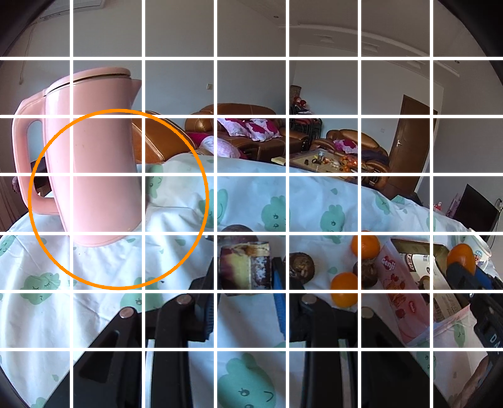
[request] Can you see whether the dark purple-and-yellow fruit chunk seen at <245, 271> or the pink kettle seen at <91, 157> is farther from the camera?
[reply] the pink kettle
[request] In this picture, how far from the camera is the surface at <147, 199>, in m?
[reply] roughly 0.290 m
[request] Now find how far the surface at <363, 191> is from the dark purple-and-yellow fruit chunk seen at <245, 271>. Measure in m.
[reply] roughly 0.298 m
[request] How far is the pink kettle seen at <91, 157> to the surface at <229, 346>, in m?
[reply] roughly 0.231 m
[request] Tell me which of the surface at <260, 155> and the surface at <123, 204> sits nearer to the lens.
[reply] the surface at <123, 204>
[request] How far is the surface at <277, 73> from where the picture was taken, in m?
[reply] roughly 3.188 m
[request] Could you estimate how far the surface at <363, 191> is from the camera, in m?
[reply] roughly 0.298 m
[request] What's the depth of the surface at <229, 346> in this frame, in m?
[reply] roughly 0.130 m
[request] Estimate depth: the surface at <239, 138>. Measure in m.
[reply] roughly 2.070 m
